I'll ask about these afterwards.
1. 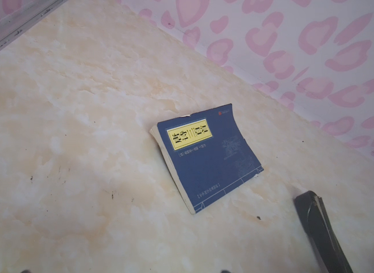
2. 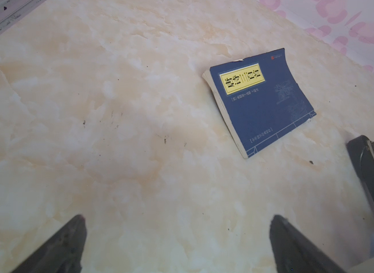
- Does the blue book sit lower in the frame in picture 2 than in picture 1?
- no
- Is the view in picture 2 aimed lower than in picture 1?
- yes
